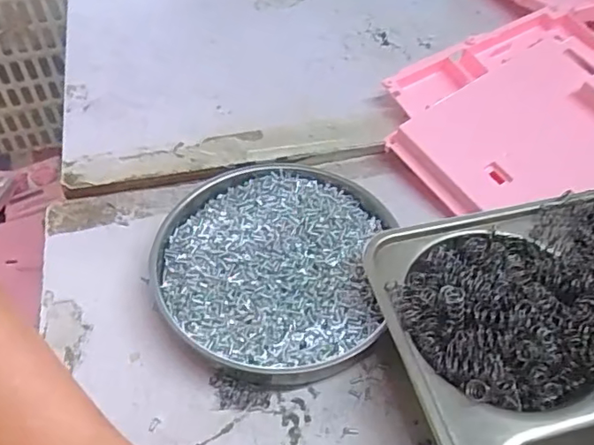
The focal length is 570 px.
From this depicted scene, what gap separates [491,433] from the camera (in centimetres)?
23.4

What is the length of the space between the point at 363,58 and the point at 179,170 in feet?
0.602

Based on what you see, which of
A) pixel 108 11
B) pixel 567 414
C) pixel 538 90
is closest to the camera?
pixel 567 414

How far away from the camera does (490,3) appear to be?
510 millimetres

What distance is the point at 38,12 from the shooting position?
111.9cm

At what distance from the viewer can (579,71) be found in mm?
371

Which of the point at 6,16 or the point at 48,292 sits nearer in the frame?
the point at 48,292

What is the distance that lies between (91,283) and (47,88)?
3.480 ft

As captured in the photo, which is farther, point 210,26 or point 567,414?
point 210,26

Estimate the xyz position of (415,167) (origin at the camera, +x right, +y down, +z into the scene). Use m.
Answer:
(0.077, -0.036, 0.369)

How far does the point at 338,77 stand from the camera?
44.2 cm

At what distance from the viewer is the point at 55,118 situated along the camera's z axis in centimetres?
129.3

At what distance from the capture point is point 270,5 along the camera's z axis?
513 mm

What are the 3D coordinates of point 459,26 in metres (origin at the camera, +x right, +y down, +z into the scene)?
(0.139, -0.168, 0.492)

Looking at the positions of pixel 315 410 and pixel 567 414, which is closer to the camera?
pixel 567 414

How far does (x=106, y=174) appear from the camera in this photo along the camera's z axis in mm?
364

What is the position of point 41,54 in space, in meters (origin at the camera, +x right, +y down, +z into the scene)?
(-0.523, -0.345, 1.175)

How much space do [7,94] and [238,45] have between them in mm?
967

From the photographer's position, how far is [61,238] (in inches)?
13.52

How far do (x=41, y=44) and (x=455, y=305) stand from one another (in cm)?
114.4

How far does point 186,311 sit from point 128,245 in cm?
7.3

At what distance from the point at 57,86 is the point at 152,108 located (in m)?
0.952

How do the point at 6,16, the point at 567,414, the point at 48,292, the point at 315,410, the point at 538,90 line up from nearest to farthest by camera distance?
1. the point at 567,414
2. the point at 315,410
3. the point at 48,292
4. the point at 538,90
5. the point at 6,16
